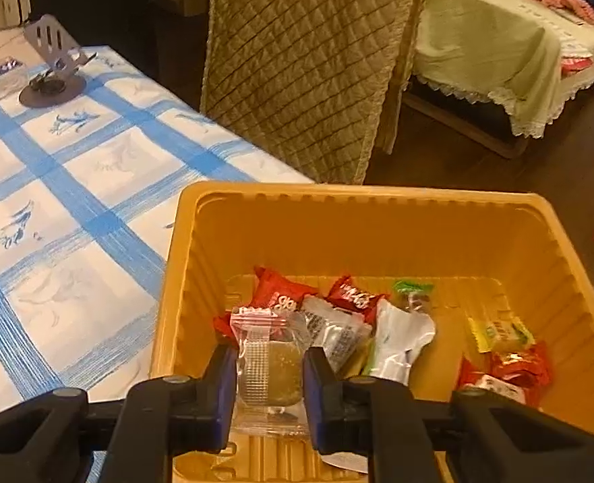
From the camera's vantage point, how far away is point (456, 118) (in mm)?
1953

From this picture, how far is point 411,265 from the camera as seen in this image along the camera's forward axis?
0.375 meters

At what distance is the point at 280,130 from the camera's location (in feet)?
3.210

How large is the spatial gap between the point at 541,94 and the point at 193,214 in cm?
164.0

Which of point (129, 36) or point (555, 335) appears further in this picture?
point (129, 36)

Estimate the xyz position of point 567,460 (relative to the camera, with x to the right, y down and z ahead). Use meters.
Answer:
(0.042, 0.034, 0.064)

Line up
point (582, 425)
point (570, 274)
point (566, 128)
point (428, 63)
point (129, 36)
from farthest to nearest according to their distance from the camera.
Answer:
point (566, 128)
point (428, 63)
point (129, 36)
point (570, 274)
point (582, 425)

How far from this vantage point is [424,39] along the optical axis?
1778mm

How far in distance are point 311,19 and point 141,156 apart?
1.601ft

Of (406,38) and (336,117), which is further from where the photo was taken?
(336,117)

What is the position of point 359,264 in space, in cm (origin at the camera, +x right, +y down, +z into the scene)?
(4.6, 1.7, 37.2)

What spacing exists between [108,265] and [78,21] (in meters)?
0.805

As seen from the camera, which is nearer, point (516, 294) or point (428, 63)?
point (516, 294)

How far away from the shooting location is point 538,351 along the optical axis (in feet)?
1.038

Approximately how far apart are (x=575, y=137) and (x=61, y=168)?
89.87 inches

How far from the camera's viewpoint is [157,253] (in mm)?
379

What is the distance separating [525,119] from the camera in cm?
165.4

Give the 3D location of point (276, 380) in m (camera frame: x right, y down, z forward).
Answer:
(-0.006, 0.040, 0.142)

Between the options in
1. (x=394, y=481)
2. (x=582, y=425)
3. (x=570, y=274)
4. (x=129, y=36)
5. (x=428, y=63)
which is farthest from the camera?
(x=428, y=63)

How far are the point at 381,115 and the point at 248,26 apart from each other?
0.993 feet

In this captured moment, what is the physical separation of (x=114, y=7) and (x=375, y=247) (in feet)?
2.990

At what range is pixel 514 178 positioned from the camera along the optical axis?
70.29 inches

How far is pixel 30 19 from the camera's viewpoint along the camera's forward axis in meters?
0.855
